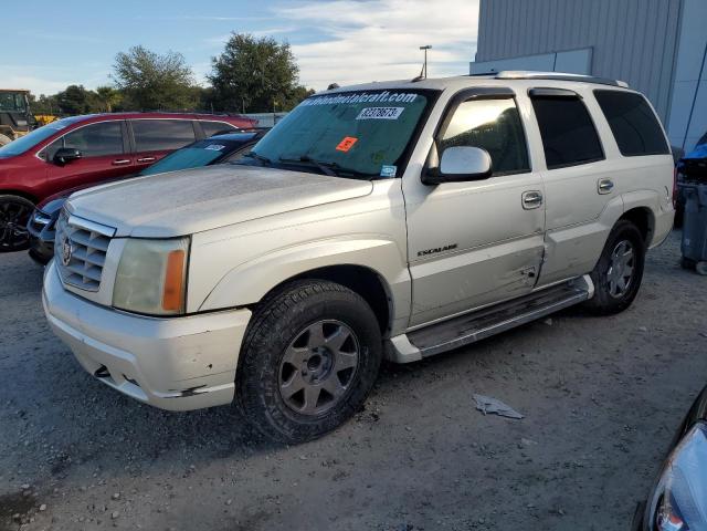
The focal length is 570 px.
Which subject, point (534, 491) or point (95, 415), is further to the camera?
point (95, 415)

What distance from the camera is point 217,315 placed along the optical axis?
2561 mm

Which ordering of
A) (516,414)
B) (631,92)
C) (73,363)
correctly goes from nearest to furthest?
(516,414)
(73,363)
(631,92)

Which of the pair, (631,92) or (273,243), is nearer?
(273,243)

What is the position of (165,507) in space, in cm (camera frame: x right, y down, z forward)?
(-86, 110, 259)

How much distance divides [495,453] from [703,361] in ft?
6.77

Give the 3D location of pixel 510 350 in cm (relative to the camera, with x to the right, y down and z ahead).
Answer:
(117, 63, 423)

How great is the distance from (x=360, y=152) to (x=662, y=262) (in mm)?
5081

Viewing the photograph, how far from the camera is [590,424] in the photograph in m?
3.21

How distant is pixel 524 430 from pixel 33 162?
6.98m

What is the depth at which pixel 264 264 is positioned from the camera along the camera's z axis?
8.63ft

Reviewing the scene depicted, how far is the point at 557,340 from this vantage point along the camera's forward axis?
4418 millimetres

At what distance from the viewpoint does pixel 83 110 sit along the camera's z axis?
62.2 metres

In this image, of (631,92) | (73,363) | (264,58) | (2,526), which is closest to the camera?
(2,526)

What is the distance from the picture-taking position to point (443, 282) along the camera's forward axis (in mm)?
3352

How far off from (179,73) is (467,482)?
5283 cm

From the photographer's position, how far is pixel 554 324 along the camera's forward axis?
475cm

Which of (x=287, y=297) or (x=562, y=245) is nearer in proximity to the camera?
(x=287, y=297)

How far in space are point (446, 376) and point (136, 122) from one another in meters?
6.00

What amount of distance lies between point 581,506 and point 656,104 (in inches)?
503

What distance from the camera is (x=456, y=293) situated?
3.47 metres

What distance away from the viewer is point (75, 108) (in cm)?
6638

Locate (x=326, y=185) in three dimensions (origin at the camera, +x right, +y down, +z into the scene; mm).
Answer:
(-145, -430, 3051)
